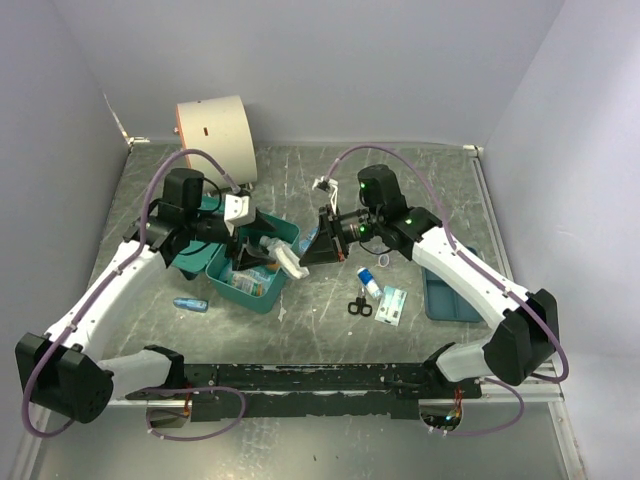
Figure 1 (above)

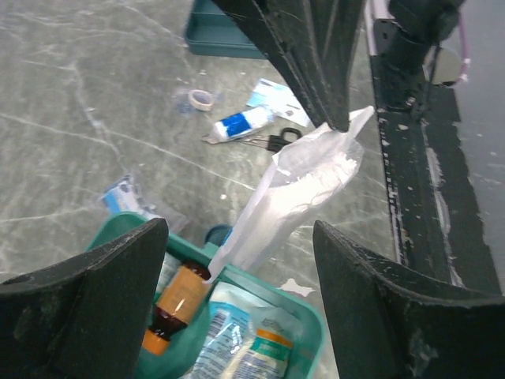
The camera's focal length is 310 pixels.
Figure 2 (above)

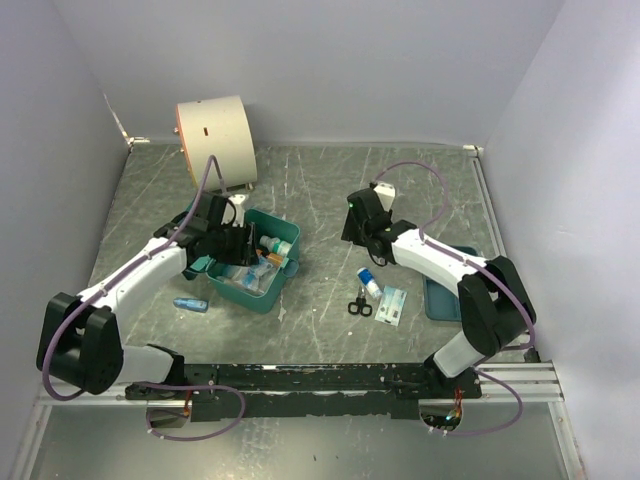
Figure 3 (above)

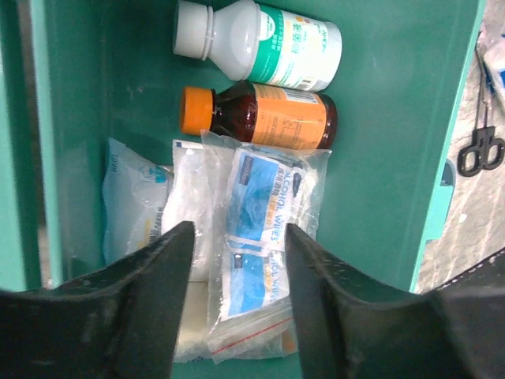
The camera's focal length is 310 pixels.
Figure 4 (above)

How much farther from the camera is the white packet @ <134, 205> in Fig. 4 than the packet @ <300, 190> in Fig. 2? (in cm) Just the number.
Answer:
4.2
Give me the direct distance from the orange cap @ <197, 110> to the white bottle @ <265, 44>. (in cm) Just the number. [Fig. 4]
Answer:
5.4
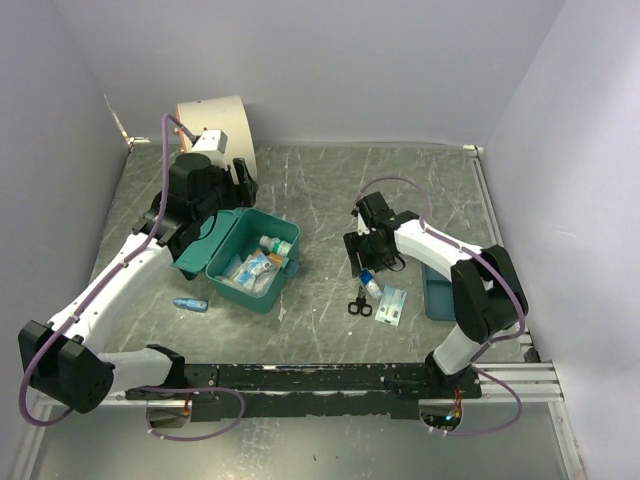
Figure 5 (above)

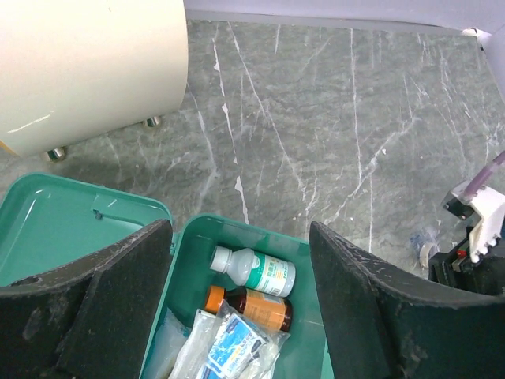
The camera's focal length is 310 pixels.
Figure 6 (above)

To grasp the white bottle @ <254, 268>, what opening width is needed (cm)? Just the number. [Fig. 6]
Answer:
4.2
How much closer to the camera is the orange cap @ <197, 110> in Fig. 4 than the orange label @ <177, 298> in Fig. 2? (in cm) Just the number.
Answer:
14.5
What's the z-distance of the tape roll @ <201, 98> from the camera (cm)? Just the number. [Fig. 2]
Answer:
47.9
